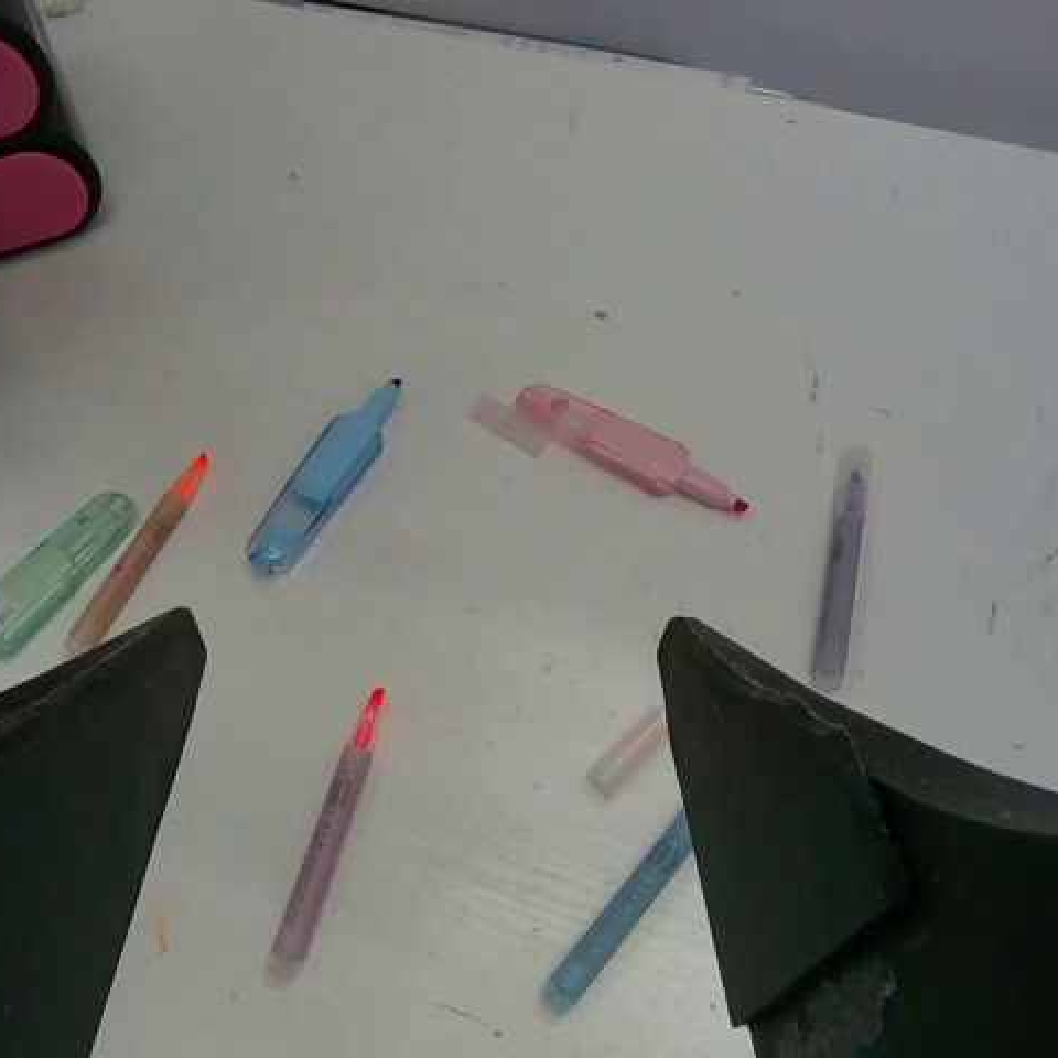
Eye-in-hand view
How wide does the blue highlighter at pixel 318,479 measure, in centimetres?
It's about 2.6 cm across.
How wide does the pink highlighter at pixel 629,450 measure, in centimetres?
It's about 2.6 cm across.
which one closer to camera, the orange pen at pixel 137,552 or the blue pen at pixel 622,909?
The blue pen is nearer the lens.
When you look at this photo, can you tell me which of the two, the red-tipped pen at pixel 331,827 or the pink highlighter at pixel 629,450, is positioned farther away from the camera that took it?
I'd go with the pink highlighter.
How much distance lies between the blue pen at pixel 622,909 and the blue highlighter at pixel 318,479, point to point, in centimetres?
~21.4 cm
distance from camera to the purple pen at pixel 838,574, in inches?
The depth is 14.4 in.
